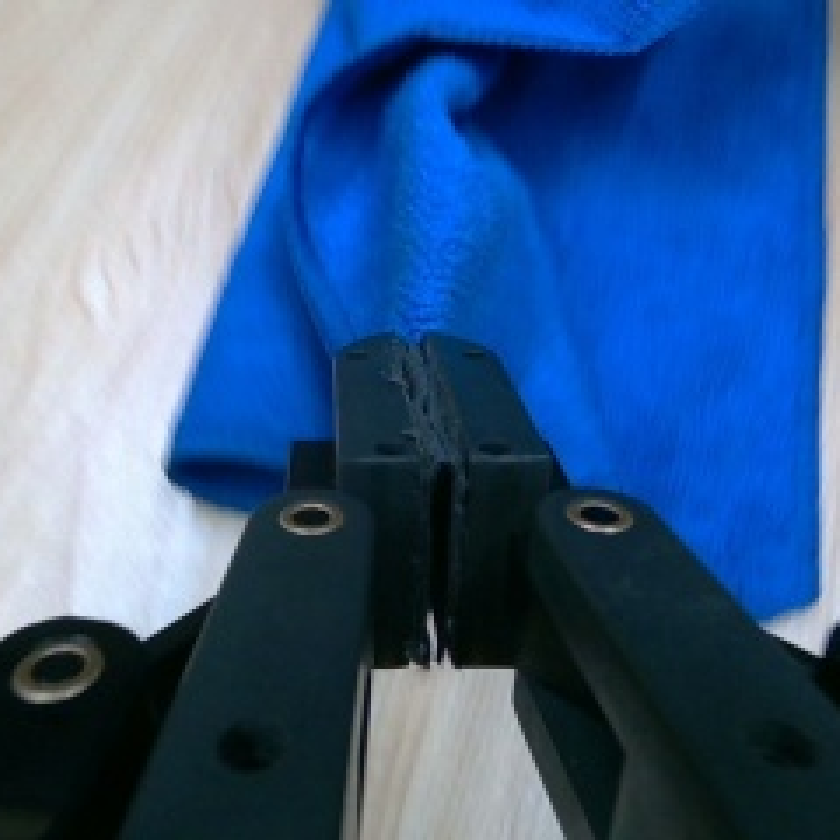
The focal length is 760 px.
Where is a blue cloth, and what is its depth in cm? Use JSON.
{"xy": [621, 190], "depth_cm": 18.5}
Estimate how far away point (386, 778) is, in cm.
13.0
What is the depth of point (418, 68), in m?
0.172
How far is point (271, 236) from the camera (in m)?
0.179
